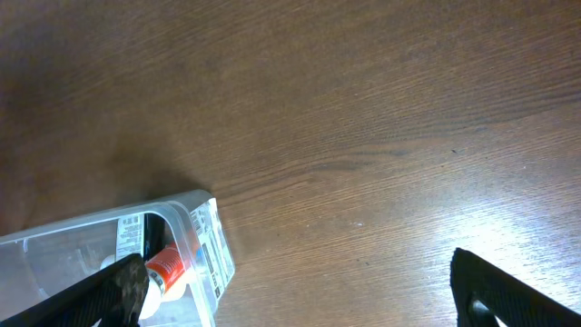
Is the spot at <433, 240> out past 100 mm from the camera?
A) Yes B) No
A) Yes
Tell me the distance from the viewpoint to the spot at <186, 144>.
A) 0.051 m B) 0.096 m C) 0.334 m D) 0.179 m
C) 0.334 m
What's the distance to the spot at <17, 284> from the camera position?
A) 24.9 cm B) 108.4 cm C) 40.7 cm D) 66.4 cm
C) 40.7 cm
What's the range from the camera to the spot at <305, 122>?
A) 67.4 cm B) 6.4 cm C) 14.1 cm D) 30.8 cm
D) 30.8 cm
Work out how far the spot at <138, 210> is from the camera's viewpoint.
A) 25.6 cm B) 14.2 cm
A) 25.6 cm
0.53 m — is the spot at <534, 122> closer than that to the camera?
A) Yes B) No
A) Yes
